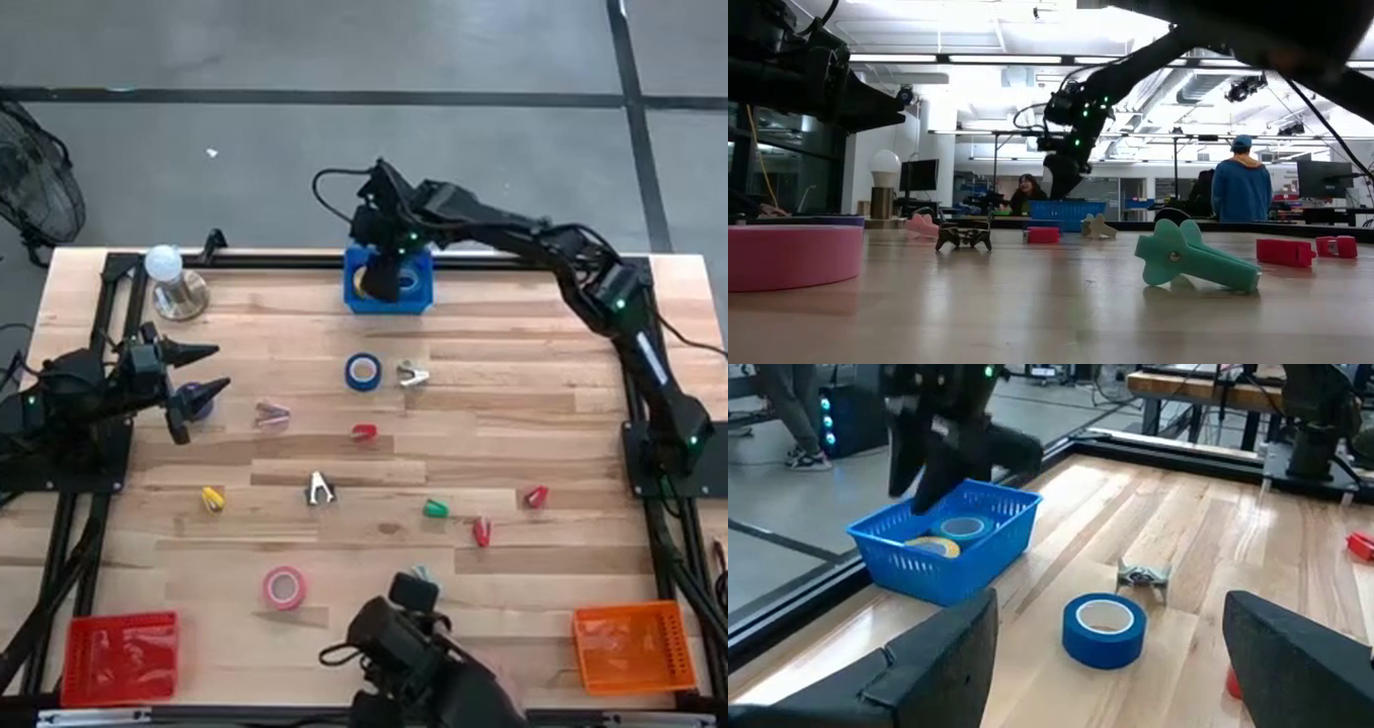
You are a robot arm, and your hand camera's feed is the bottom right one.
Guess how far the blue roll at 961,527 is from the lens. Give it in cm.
50.3 cm.

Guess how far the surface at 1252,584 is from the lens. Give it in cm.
43.8 cm.

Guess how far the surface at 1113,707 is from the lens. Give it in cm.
30.2 cm.

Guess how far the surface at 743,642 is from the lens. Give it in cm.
33.7 cm.

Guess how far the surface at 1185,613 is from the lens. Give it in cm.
39.4 cm.

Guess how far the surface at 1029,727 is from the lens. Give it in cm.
28.8 cm.

